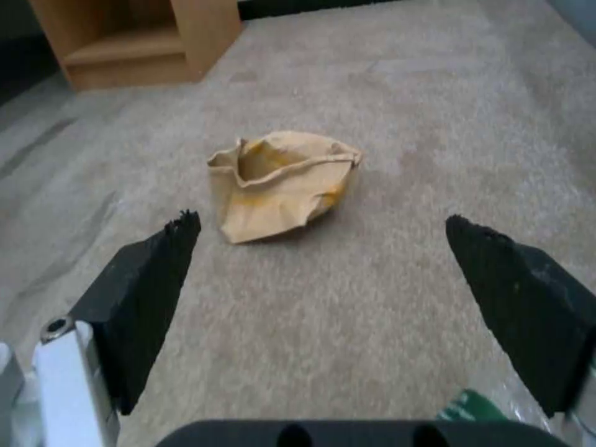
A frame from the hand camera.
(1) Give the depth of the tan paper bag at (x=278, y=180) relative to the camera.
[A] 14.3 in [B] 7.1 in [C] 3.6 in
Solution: A
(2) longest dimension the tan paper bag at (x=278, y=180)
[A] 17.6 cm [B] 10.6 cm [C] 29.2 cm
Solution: A
